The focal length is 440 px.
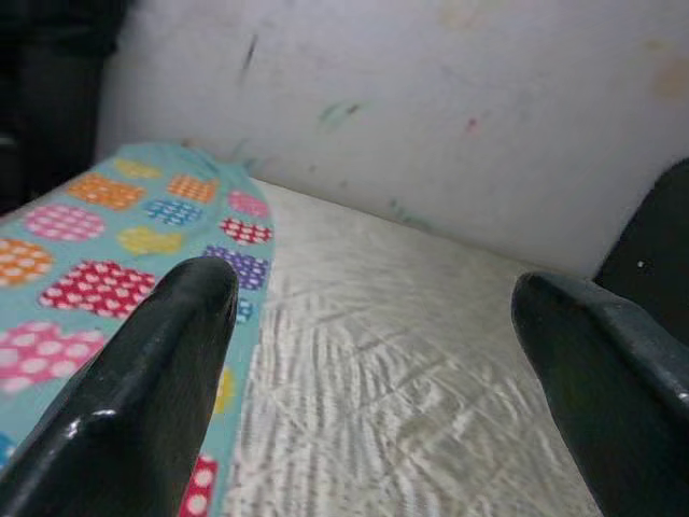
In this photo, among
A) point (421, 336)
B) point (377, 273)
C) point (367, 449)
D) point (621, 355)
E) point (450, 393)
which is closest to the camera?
point (621, 355)

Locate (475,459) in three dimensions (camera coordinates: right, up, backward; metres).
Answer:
(0.186, -0.294, -0.634)

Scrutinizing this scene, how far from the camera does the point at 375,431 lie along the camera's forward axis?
618 mm

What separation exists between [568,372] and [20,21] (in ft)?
3.89

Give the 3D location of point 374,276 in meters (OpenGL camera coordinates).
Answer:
(0.064, -0.044, -1.067)

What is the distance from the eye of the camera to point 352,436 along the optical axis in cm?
59.4

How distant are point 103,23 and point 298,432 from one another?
1.05m

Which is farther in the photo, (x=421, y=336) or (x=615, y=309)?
(x=421, y=336)

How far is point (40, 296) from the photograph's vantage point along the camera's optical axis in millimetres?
625

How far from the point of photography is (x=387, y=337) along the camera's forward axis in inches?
33.26

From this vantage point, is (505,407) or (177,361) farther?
(505,407)

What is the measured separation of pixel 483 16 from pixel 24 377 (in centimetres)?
140.4

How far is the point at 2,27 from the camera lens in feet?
2.92

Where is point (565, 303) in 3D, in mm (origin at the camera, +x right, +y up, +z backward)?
(41, -8, -81)

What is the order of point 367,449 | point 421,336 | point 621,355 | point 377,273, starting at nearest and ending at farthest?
point 621,355 < point 367,449 < point 421,336 < point 377,273

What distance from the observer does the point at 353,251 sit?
3.810ft

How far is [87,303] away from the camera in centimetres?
64.5

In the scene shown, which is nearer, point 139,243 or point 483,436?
point 483,436

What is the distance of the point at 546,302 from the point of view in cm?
8.8

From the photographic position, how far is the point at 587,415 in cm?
7.4

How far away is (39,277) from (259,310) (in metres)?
0.34

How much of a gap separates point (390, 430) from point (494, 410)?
0.23m

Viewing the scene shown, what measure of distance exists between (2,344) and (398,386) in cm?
55.5
